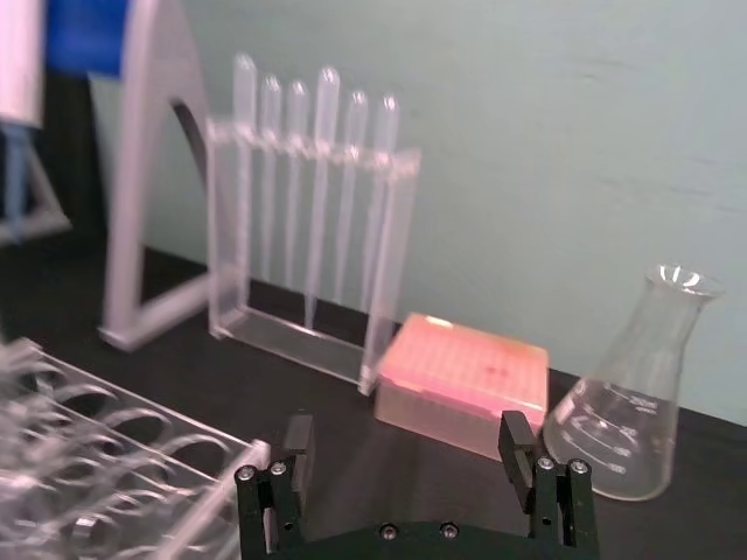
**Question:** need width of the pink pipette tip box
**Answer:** 0.111 meters.

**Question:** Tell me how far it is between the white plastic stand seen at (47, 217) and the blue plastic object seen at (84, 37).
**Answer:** 0.312 meters.

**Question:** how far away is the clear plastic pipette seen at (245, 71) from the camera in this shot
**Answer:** 0.330 meters.

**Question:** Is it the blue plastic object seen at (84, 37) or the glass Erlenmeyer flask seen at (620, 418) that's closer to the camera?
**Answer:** The glass Erlenmeyer flask.

